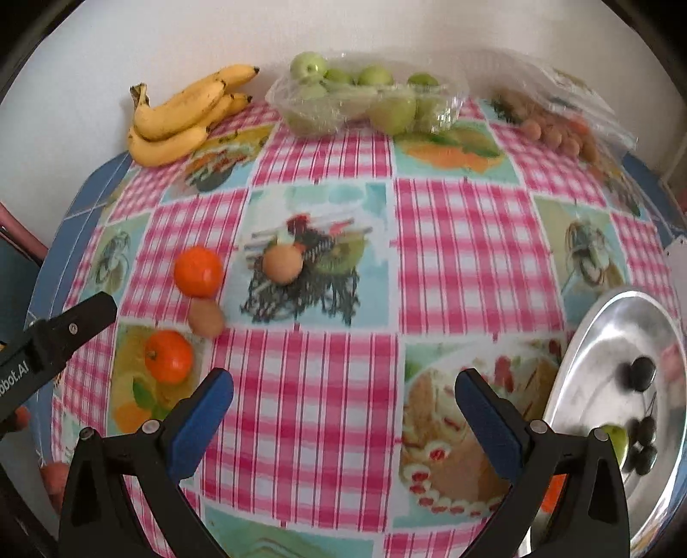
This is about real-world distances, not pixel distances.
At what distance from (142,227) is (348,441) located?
28.7 centimetres

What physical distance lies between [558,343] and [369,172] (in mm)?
195

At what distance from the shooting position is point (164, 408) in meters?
0.15

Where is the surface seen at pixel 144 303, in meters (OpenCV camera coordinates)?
(-0.175, 0.007, 0.185)

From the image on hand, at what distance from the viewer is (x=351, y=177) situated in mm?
200

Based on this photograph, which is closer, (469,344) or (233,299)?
(469,344)

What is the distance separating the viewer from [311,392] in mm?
145

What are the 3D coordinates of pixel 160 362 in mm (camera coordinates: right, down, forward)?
(-115, 43, 134)

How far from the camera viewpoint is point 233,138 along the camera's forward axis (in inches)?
10.29

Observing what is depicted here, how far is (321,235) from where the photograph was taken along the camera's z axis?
184mm

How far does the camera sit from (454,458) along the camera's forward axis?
119mm

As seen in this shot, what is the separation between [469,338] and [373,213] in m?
0.11

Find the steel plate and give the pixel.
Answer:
(601, 339)

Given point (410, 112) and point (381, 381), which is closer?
point (381, 381)

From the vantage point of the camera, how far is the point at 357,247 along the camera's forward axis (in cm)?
17.6

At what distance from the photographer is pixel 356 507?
11.5 centimetres

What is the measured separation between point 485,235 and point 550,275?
61mm

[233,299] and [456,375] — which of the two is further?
[233,299]
